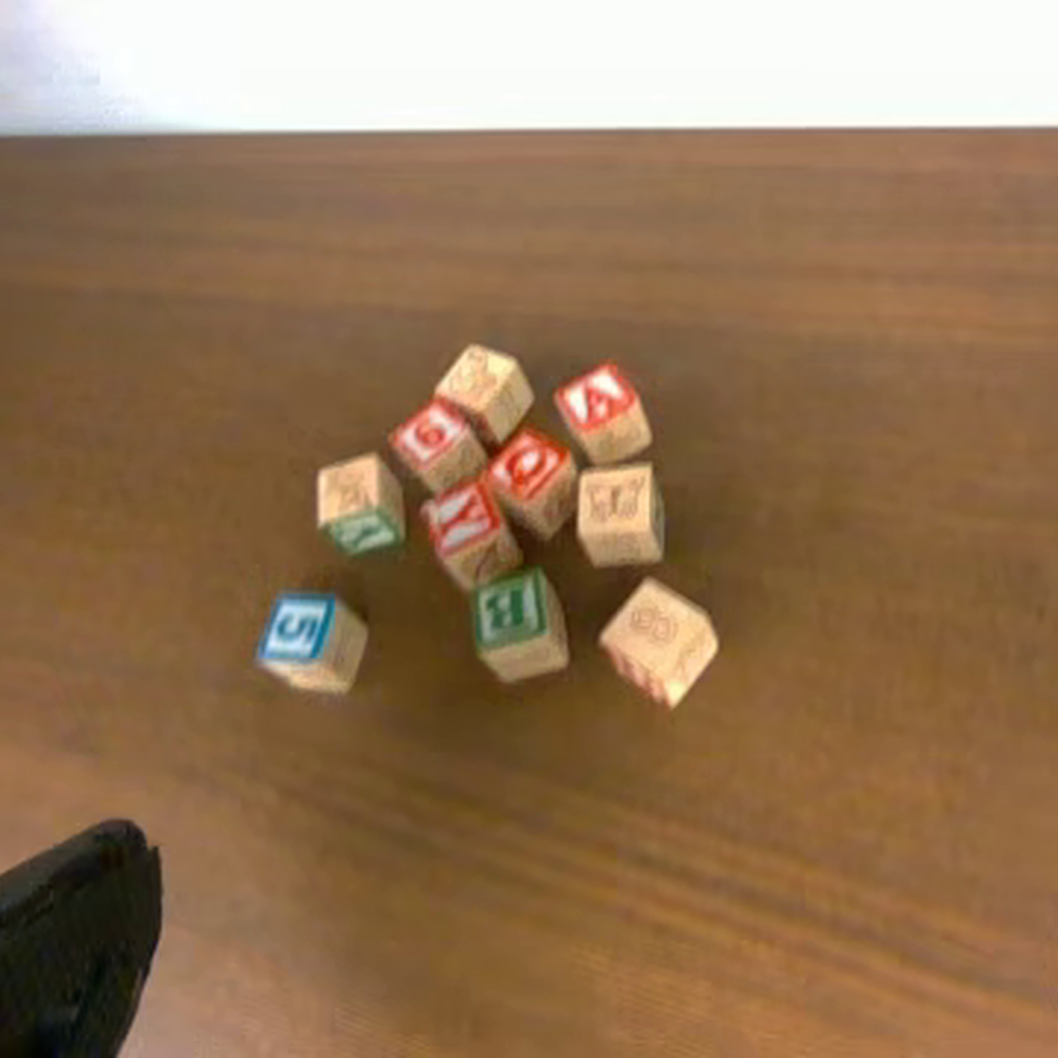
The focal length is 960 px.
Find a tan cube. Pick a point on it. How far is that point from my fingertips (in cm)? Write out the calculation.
Where the fingertips would meet: at (606, 875), depth ≈ 9.5 cm
Tan cube: at (659, 642), depth ≈ 36.0 cm
Forward = object depth − fingertip depth = 36.0 − 9.5 = 26.5 cm
Right of the fingertips ≈ 1.9 cm
Down from the fingertips ≈ 0.9 cm
Distance = √(forward² + right² + down²) = √(26.5² + 1.9² + 0.9²) = 26.6 cm
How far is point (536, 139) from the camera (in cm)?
62.5
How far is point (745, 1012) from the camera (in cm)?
31.2
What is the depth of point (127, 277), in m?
0.640
